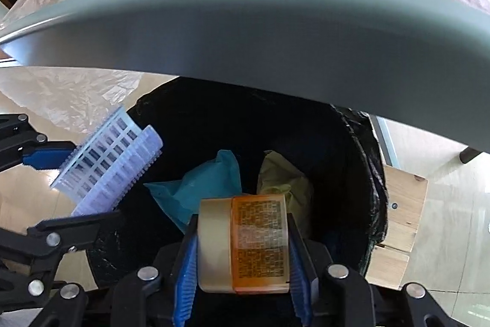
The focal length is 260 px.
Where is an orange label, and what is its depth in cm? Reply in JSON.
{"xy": [243, 245], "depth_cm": 9.4}
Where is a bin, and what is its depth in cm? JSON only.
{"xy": [354, 180], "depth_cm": 17.2}
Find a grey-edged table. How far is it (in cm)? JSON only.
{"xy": [298, 13], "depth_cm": 4.4}
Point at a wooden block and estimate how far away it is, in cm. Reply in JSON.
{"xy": [402, 215], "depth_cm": 34.9}
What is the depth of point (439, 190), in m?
0.751
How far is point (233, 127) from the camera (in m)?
0.246
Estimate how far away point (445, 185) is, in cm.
74.8
